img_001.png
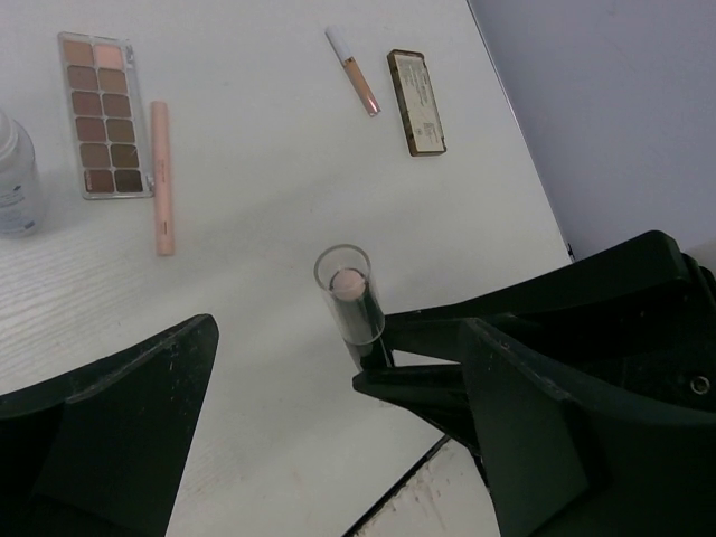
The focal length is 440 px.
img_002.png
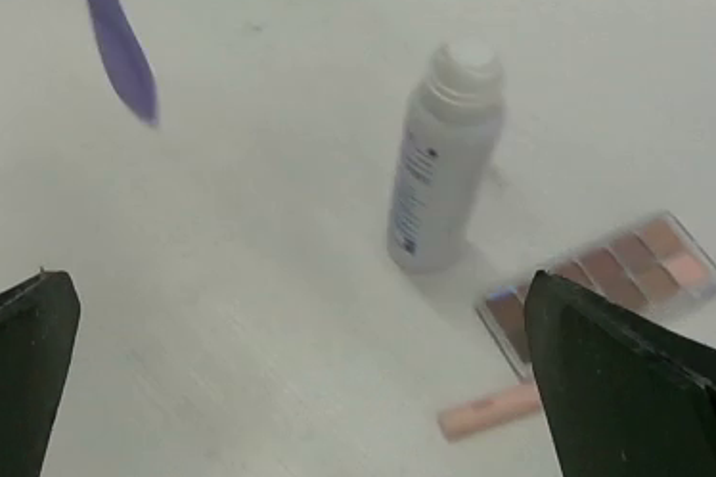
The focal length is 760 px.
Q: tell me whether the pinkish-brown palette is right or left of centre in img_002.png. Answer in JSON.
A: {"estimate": "right"}
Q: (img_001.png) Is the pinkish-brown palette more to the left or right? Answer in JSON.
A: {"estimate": "left"}
